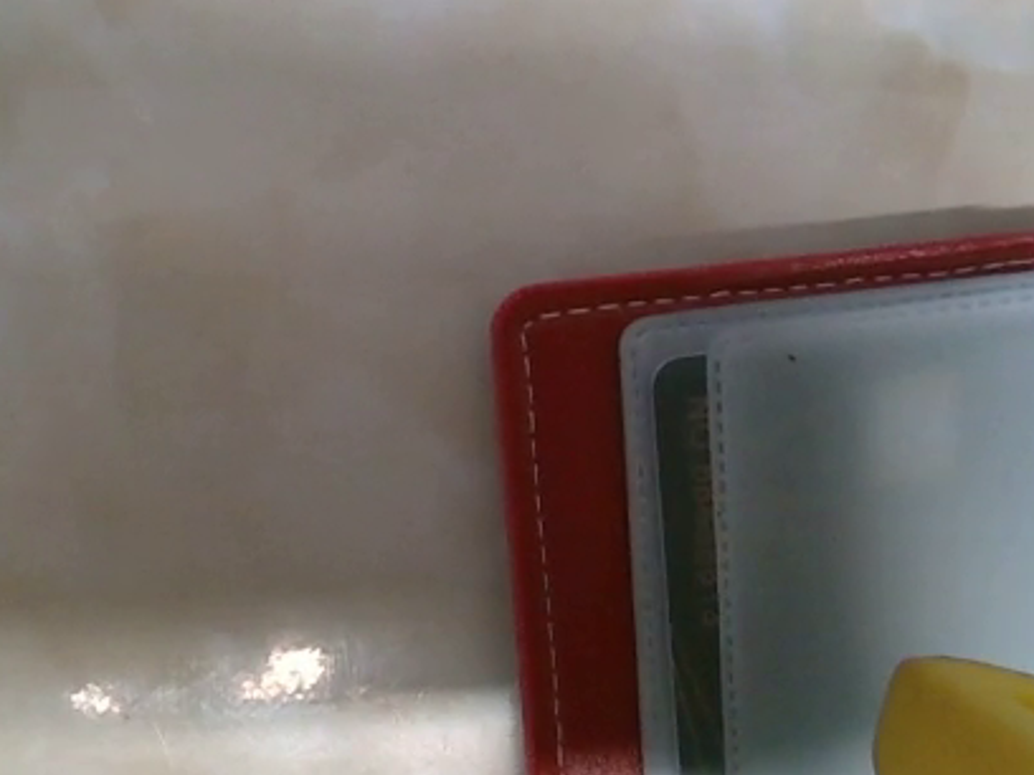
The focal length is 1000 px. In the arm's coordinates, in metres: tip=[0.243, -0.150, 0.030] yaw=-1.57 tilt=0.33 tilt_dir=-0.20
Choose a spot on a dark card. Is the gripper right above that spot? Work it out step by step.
Dark card: at (680, 558)
Where the gripper would land: (372, 615)
Offset right in the picture ≈ 0.032 m
Offset up in the picture ≈ 0.009 m
Picture right, in the arm's axes = (cos(yaw), sin(yaw)) = (cos(-1.57), sin(-1.57)) = (0.001, -1.000)
Picture up, in the arm's axes = (-sin(yaw), cos(yaw)) = (1.000, 0.001)
Move = offset right · picture right + offset up · picture up = 0.032 · (0.001, -1.000) + 0.009 · (1.000, 0.001) = (0.009, -0.032) m
Target = tip + move = (0.243, -0.150) + (0.009, -0.032) = (0.252, -0.182) m
Distance to move = √(0.009² + (-0.032)²) = 0.033 m
Lined up (within 0.02 m)? 0.033 ≥ 0.02, so no
